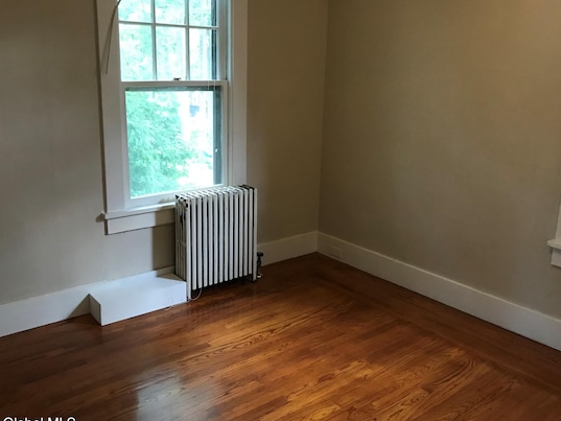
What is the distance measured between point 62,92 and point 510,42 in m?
2.46

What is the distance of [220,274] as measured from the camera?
3.62 metres

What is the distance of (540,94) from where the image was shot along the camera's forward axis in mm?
2852

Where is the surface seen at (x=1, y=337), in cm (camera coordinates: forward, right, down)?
(299, -150, 69)

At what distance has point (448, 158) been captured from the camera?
3.36 meters

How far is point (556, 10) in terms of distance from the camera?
273 centimetres

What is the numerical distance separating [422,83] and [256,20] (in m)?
1.18

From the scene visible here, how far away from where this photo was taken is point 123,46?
3103 mm

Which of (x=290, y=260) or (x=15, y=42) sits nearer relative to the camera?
(x=15, y=42)

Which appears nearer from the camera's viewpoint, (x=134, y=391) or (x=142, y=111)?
(x=134, y=391)

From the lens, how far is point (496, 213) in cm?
316

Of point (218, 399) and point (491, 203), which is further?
point (491, 203)

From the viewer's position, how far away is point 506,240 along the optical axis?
314 centimetres

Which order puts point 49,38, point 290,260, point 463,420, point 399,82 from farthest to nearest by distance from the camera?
1. point 290,260
2. point 399,82
3. point 49,38
4. point 463,420

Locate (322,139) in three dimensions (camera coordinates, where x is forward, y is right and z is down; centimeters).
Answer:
(420, 32, -55)

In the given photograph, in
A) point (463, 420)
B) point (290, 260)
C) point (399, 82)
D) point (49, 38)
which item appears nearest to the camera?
point (463, 420)

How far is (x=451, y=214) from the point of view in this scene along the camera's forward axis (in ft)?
11.2

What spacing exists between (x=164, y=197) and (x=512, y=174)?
209cm

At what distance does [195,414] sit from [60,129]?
5.49 feet

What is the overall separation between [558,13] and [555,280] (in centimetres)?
140

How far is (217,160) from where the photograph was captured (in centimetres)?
370

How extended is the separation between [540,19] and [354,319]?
196 cm

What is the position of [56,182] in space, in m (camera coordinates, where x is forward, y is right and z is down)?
(3.03, -1.24, -0.16)
